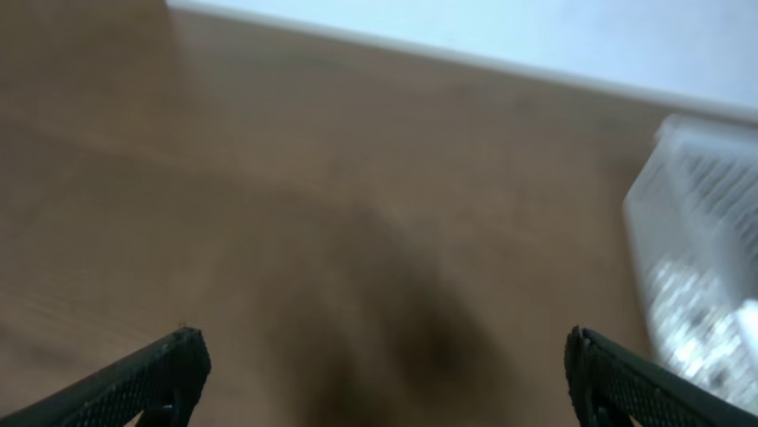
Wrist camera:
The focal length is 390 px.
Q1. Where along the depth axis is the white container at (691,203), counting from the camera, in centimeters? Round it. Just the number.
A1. 29

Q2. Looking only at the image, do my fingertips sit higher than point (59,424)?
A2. yes

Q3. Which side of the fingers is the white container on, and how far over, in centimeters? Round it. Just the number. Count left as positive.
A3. -23

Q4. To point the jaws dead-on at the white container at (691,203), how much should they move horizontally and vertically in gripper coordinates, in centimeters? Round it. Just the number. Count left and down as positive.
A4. (-23, 5)

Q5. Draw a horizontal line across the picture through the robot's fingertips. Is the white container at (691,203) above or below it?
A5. above

